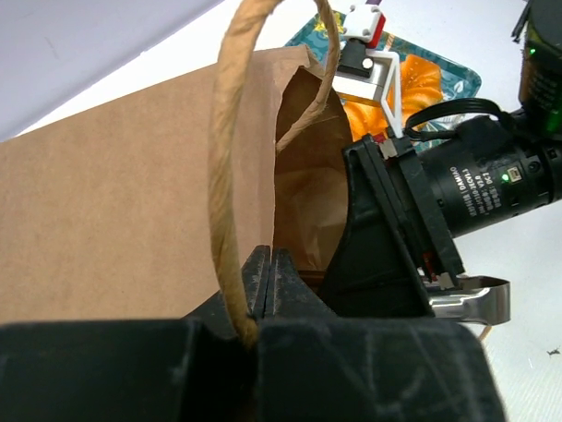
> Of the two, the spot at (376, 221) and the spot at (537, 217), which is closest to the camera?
The spot at (376, 221).
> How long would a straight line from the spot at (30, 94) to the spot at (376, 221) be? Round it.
47cm.
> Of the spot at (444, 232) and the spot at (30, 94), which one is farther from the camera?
The spot at (30, 94).
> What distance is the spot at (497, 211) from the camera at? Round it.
19cm.
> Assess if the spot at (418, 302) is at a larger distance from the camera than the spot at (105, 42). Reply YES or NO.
NO.
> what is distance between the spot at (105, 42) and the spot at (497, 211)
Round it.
51cm.
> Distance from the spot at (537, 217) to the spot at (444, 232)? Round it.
31cm.
